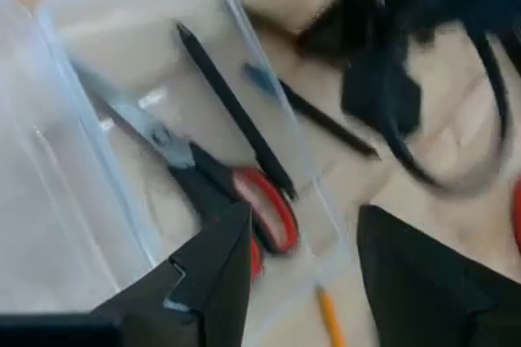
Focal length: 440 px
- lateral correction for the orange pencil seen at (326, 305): Right
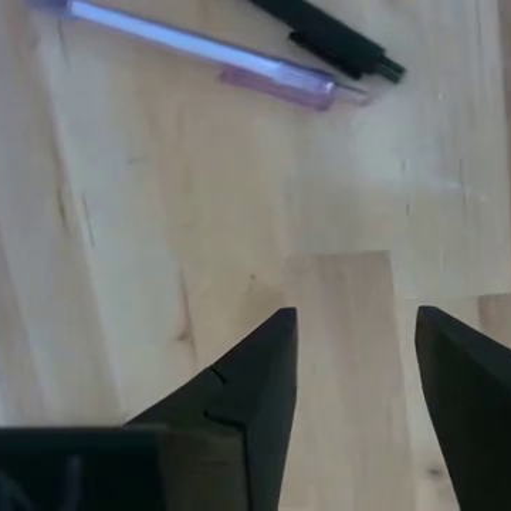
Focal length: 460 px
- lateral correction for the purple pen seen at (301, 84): Left
